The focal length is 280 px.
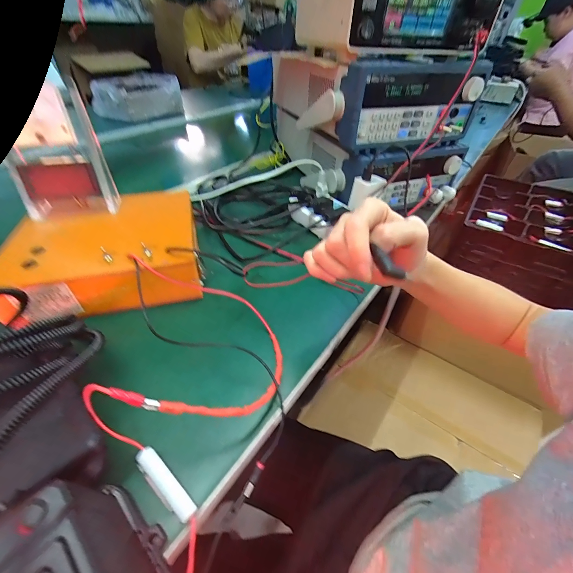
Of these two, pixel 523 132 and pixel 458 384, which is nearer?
pixel 458 384

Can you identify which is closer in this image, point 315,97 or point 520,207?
point 315,97

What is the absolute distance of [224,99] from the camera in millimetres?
1408

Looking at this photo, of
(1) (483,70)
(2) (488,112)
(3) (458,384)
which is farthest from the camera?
(2) (488,112)

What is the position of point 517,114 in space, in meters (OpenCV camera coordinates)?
(1.080, -0.807, 1.317)

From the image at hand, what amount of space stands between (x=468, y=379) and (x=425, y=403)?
16.5 cm

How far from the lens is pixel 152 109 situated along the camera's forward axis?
0.914 meters

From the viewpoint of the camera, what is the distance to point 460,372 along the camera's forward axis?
0.823 meters

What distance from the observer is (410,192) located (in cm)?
50.1

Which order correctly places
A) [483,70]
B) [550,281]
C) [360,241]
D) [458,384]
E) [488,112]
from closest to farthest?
[360,241] < [483,70] < [550,281] < [458,384] < [488,112]

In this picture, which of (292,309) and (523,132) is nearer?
(292,309)

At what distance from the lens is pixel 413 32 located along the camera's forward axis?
1.205 feet

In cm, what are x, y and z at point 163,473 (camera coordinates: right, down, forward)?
(-8.8, 13.4, 20.0)

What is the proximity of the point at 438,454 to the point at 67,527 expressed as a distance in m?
0.758

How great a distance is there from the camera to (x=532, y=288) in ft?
2.019

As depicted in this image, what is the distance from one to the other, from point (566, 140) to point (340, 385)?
1931 mm

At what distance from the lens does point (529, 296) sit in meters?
0.626

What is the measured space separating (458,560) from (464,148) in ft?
1.809

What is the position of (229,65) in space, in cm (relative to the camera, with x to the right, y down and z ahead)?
(-29.6, -113.5, 144.7)

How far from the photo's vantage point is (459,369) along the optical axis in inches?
32.52

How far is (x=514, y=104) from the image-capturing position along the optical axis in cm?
121.5

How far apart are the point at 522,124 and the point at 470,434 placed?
155.1 centimetres

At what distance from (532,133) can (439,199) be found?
61.14 inches
